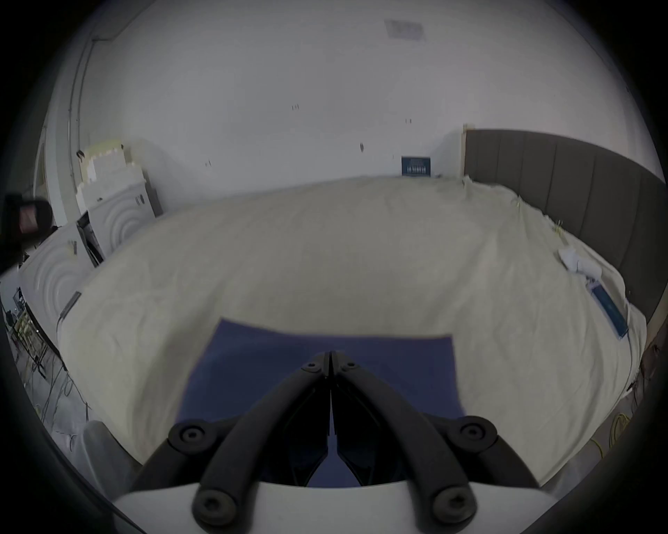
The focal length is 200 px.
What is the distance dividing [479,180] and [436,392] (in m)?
0.97

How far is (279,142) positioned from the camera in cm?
94.8

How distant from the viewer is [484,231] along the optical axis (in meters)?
0.35

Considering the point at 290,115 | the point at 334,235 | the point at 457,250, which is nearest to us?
the point at 457,250

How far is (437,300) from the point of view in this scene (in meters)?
0.23

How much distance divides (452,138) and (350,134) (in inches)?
23.54

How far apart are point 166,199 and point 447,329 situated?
184.4cm

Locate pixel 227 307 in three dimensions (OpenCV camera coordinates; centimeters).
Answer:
(-15.6, 5.8, 26.0)

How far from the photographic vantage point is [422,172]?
0.99m

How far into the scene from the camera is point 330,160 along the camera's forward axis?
100.1 centimetres

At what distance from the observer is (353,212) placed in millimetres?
502

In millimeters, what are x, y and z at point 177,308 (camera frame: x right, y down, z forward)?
(-262, 69, 259)

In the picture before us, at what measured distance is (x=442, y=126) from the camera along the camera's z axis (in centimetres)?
82.1

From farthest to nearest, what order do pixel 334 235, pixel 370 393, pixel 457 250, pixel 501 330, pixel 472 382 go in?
pixel 334 235
pixel 457 250
pixel 501 330
pixel 472 382
pixel 370 393

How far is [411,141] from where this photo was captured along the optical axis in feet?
2.95

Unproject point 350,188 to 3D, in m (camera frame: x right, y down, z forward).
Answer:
(0.066, -0.313, 0.747)

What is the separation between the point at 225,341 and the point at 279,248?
0.717ft

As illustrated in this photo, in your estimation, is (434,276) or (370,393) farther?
(434,276)

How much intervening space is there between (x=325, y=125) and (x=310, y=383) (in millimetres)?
1155

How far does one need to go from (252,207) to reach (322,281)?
21.34 inches

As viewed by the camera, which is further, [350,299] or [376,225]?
[376,225]

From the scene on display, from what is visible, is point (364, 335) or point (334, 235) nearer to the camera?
point (364, 335)

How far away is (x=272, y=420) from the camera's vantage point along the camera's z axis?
0.05m
